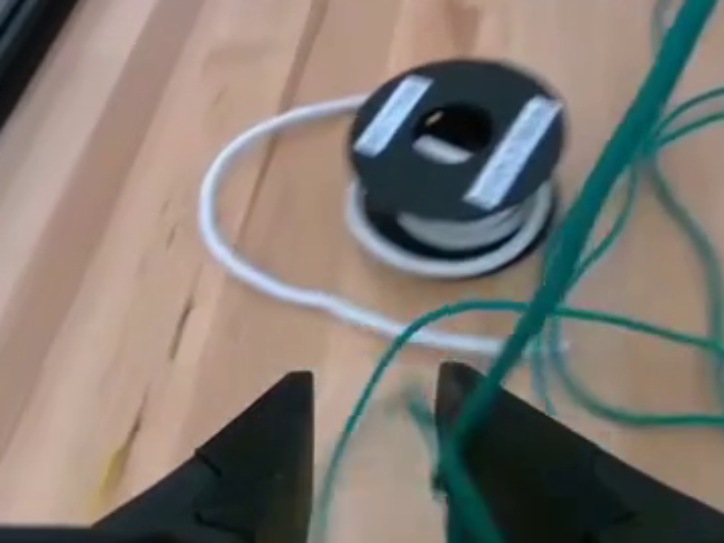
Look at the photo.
<question>Of the spot at pixel 688,319 and the spot at pixel 293,65, which one is farther from the camera? Answer in a sentence.</question>
<answer>Of the spot at pixel 293,65 and the spot at pixel 688,319, the camera is farther from the spot at pixel 293,65.</answer>
<question>I want to know how far the spot at pixel 209,491 is from the camera. I need it in inches. Answer in a sentence.</question>
<answer>Seen from the camera, the spot at pixel 209,491 lies at a depth of 2.5 inches.</answer>
<question>Camera-to-spot at pixel 94,430 range in inches? Answer in a sentence.</question>
<answer>Relative to the camera, the spot at pixel 94,430 sits at a depth of 8.2 inches.</answer>
<question>Okay, the spot at pixel 514,98 versus the spot at pixel 220,102: which one's closer to the camera? Answer in a sentence.</question>
<answer>The spot at pixel 514,98 and the spot at pixel 220,102 differ in depth, and the closer of them is the spot at pixel 514,98.</answer>
<question>Less than 7 inches between the lens and the spot at pixel 145,209? (yes/no)</question>
<answer>no</answer>
<question>dist the spot at pixel 220,102 to the spot at pixel 94,430 in inches? Answer in a sentence.</question>
<answer>The direct distance between the spot at pixel 220,102 and the spot at pixel 94,430 works out to 5.9 inches.</answer>
